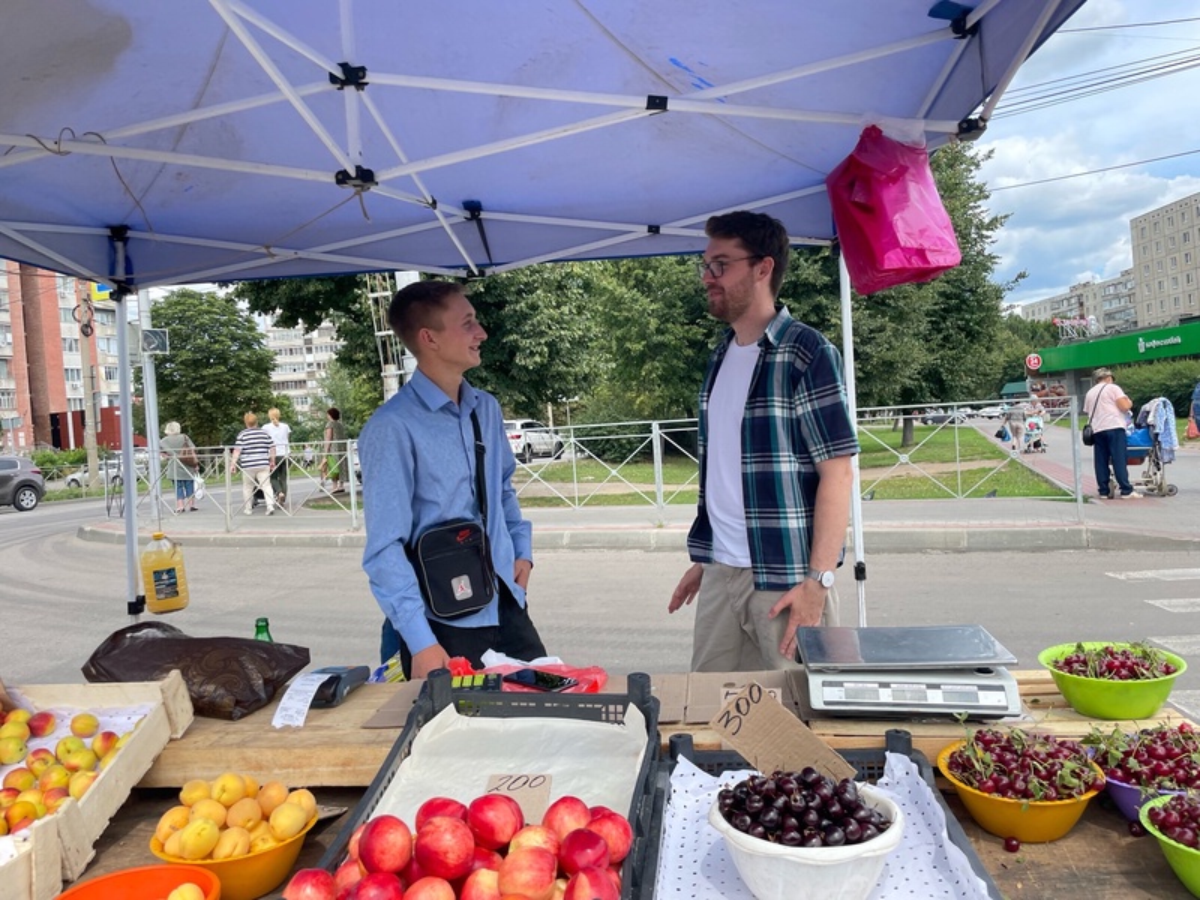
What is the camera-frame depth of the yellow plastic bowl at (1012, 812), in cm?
166.6
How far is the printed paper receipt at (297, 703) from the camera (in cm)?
231.1
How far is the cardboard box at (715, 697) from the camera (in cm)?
222.1
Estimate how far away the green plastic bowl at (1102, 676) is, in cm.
197.1
